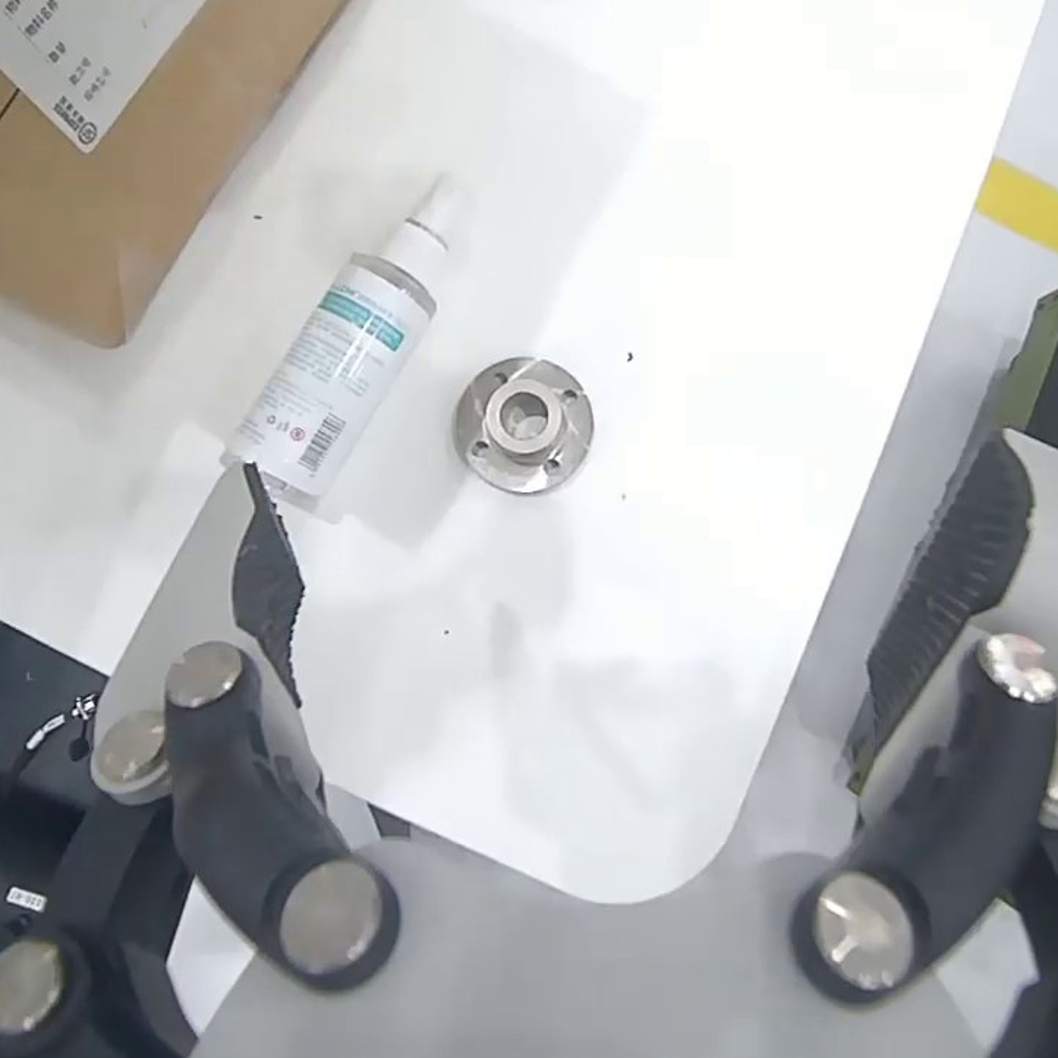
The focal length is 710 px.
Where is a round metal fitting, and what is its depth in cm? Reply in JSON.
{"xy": [525, 418], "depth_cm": 28.6}
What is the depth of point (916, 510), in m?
0.960
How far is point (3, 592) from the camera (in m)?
0.271
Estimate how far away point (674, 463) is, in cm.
30.1
